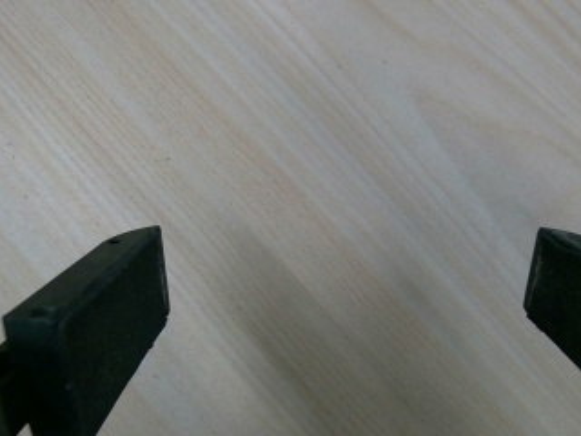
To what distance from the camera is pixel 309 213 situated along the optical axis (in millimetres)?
129

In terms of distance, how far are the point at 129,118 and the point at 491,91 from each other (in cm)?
12.3

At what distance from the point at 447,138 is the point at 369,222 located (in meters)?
0.04

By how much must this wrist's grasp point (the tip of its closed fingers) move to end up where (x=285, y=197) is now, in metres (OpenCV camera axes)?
(-0.016, -0.013, 0.018)

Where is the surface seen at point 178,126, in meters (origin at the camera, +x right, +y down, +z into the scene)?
(-0.037, -0.031, 0.133)

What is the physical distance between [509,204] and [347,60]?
0.07 m

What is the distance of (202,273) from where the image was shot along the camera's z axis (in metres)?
0.13

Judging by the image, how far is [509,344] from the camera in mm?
124

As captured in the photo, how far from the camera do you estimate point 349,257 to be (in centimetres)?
12.8

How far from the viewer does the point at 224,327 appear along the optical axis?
126 mm

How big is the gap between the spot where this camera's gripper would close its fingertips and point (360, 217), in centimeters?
2.0

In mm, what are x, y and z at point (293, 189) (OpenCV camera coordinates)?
(1, -9, 130)

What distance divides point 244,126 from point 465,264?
0.09 metres

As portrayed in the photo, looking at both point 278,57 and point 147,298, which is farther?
point 278,57

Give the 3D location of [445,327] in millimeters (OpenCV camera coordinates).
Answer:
(50, 35, 125)

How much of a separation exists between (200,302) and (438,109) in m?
0.10

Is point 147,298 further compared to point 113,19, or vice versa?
point 113,19

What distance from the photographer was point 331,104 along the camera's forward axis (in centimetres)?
13.3

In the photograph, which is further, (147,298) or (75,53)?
(75,53)

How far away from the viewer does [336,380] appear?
0.12m

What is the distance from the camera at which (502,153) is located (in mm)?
131

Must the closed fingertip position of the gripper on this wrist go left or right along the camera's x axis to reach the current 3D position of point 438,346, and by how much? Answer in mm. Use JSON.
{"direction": "right", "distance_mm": 33}

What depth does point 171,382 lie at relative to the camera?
124mm

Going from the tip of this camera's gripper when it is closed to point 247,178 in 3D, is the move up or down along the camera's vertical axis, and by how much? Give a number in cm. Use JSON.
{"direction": "up", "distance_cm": 1.9}

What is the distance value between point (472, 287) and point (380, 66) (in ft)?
0.27
